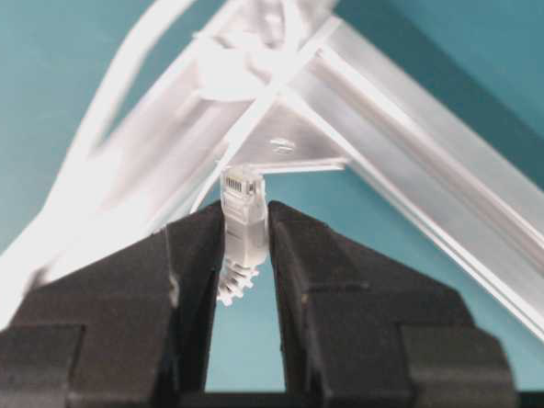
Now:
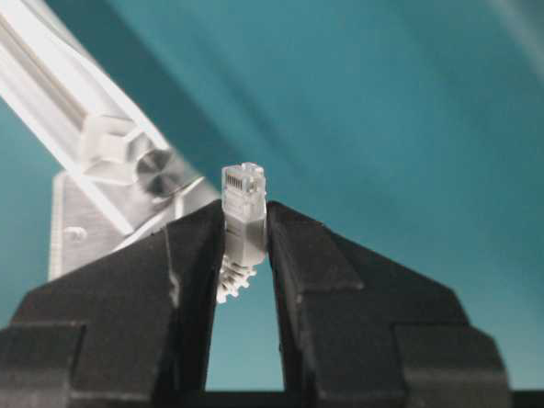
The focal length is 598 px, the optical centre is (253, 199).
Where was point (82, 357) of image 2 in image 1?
on the gripper
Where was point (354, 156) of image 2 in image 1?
out of view
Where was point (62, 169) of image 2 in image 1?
out of view
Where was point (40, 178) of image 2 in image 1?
out of view
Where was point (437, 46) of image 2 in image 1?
out of view
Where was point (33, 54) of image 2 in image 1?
out of view
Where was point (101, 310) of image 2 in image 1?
on the gripper
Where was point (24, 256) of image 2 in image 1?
out of view
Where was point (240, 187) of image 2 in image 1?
moved
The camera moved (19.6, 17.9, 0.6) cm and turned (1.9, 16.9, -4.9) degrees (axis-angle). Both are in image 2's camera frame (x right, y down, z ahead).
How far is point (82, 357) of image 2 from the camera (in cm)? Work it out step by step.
In image 1: it moves with the camera, so can't triangulate
Depth by eye: about 7.3 cm
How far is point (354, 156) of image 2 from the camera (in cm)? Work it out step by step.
In image 1: out of view, so can't triangulate
Depth by eye: about 23.3 cm
